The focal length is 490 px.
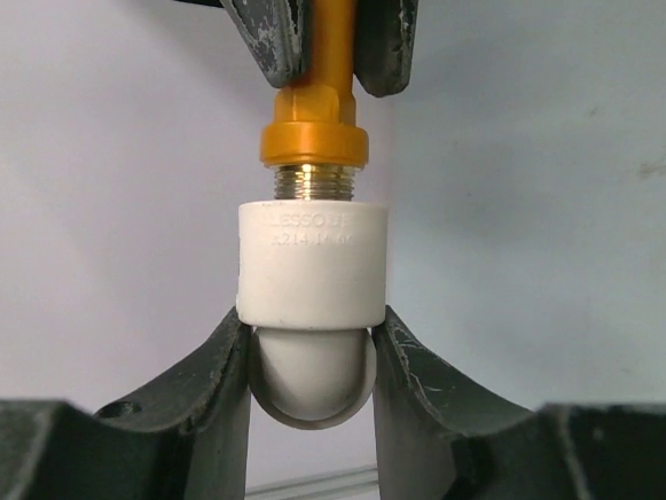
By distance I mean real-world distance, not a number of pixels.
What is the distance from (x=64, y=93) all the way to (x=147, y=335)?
34.9 cm

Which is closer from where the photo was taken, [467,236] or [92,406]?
[467,236]

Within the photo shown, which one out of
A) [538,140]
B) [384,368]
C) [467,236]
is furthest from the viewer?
[467,236]

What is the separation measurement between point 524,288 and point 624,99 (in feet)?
0.646

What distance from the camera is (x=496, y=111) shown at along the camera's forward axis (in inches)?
20.67

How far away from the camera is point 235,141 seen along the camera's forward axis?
713 millimetres

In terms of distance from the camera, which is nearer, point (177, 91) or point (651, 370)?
point (651, 370)

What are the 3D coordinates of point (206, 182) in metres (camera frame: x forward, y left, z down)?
(0.710, 0.183, -0.097)

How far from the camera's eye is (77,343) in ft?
2.260

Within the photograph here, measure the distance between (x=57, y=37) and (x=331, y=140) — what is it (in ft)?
2.177

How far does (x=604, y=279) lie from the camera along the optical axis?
1.326 ft

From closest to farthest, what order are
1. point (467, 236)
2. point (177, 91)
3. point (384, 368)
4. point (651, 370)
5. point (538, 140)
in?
point (384, 368)
point (651, 370)
point (538, 140)
point (467, 236)
point (177, 91)

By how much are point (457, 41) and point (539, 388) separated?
401 millimetres

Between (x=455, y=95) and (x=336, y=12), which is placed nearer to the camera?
(x=336, y=12)

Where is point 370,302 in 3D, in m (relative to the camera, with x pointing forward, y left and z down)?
(0.118, -0.009, 0.012)

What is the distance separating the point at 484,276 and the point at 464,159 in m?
0.140

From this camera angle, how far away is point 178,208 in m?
0.703

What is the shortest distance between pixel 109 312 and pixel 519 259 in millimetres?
550

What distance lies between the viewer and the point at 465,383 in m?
0.086

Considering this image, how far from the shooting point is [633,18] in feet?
1.205

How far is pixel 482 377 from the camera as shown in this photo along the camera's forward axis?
577 mm

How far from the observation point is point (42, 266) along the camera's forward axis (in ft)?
2.153

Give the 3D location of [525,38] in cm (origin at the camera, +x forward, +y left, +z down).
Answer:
(47.7, -18.6, -20.5)
